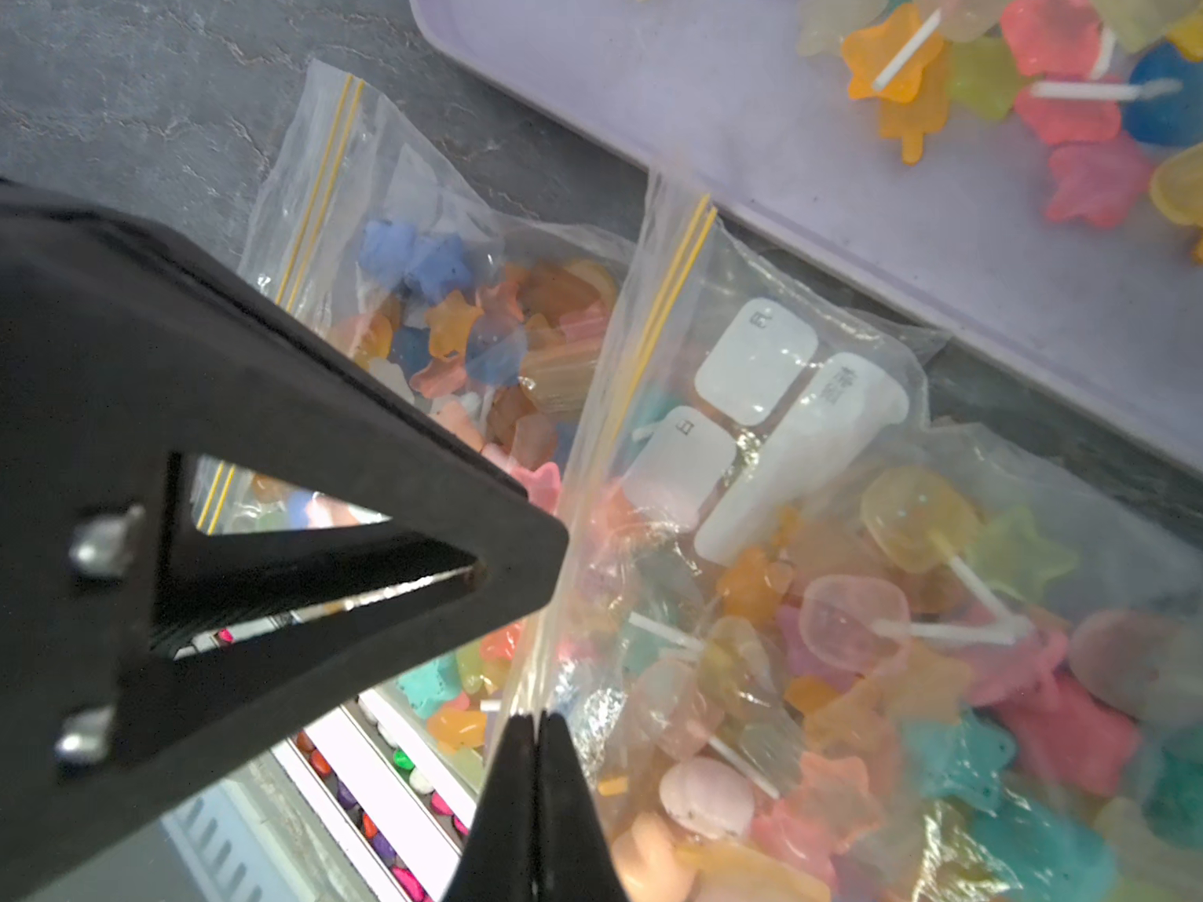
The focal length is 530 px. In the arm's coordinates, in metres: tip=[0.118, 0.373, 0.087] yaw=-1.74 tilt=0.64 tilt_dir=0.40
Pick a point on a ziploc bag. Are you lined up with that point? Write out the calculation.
Ziploc bag: pixel (914, 699)
Spot straight below the gripper: (594, 673)
Gap right in the picture: about 0.070 m
Gap up in the picture: about 0.001 m
Picture right, in the arm's axes = (cos(yaw), sin(yaw)) = (cos(-1.74), sin(-1.74)) = (-0.168, -0.986)
Picture up, in the arm's axes = (-sin(yaw), cos(yaw)) = (0.986, -0.168)
Move = gap right * picture right + gap up * picture up = 0.070 * (-0.168, -0.986) + 0.001 * (0.986, -0.168) = (-0.011, -0.069) m
Goal = tip + move = (0.118, 0.373) + (-0.011, -0.069) = (0.107, 0.304) m
Length of the move = sqrt((-0.011)^2 + (-0.069)^2) = 0.070 m
Lined up (within 0.02 m)? 0.070 >= 0.02, so no
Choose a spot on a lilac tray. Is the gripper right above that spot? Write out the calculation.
Lilac tray: pixel (678, 78)
Spot straight below the gripper: (594, 673)
Gap right in the picture: about 0.020 m
Gap up in the picture: about 0.163 m
Picture right, in the arm's axes = (cos(yaw), sin(yaw)) = (cos(-1.74), sin(-1.74)) = (-0.168, -0.986)
Picture up, in the arm's axes = (-sin(yaw), cos(yaw)) = (0.986, -0.168)
Move = gap right * picture right + gap up * picture up = 0.020 * (-0.168, -0.986) + 0.163 * (0.986, -0.168) = (0.157, -0.047) m
Goal = tip + move = (0.118, 0.373) + (0.157, -0.047) = (0.275, 0.326) m
Length of the move = sqrt(0.157^2 + (-0.047)^2) = 0.164 m
Lined up (within 0.02 m)? 0.164 >= 0.02, so no
